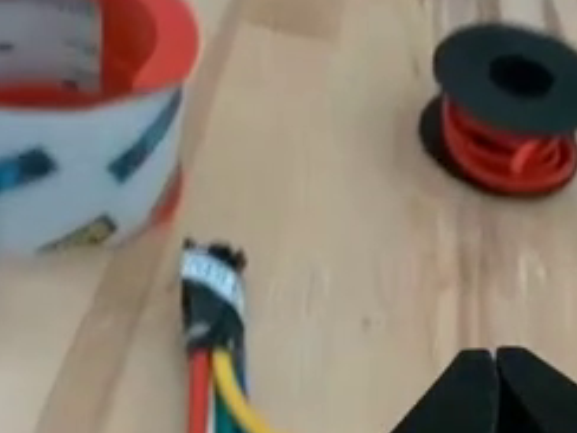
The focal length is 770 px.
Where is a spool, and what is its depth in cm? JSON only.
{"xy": [521, 98], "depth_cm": 28.7}
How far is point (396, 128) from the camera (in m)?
0.311
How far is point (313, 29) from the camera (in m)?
0.345
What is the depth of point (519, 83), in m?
0.299
